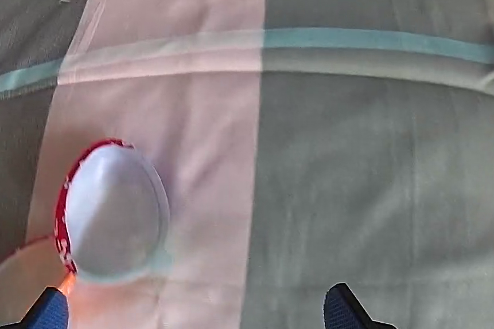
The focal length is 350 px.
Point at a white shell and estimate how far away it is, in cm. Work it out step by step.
Location: (115, 222)
Edges: (55, 211), (169, 211)
Size in the image = 169 - 55 = 114 px
Real size ~ 5.6 cm
Depth = focal length * real size / size in the image = 350 * 5.6 / 114 = 17.2 cm
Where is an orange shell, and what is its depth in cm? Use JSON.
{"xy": [67, 284], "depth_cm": 17.2}
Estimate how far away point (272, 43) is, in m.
0.174
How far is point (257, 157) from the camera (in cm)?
16.5
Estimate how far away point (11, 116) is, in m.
0.226
